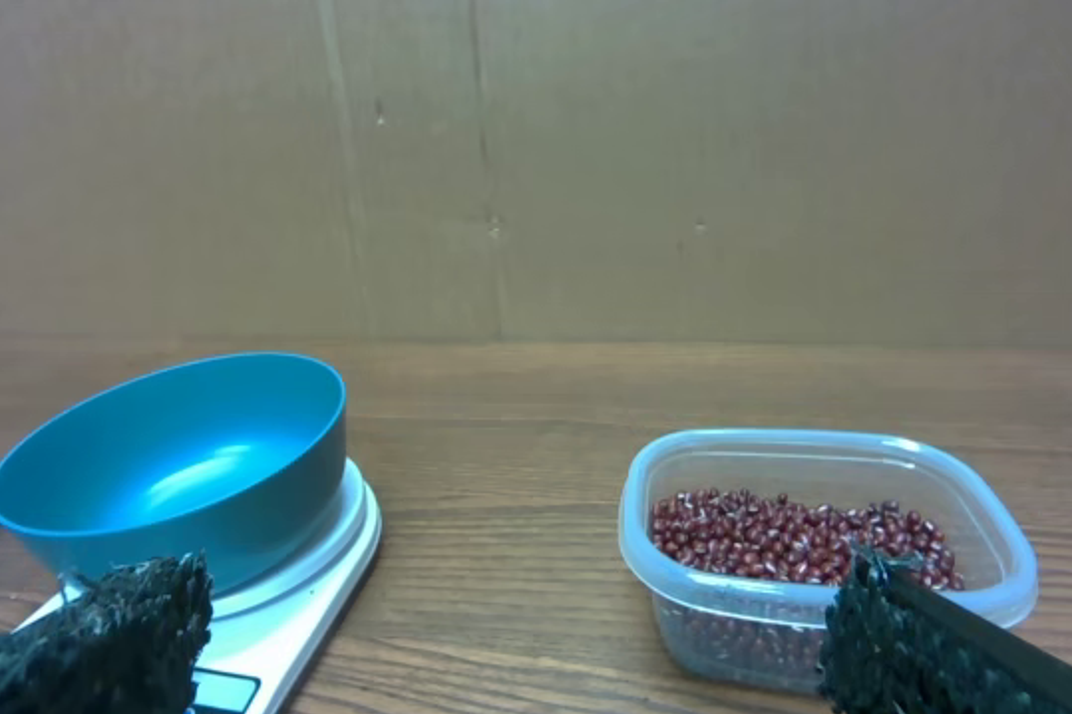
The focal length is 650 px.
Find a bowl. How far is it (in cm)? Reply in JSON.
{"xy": [185, 464], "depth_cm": 39.5}
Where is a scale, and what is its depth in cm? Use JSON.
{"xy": [275, 619], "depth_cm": 31.3}
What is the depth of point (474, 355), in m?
0.634
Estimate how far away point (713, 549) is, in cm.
29.2
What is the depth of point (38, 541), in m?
0.262
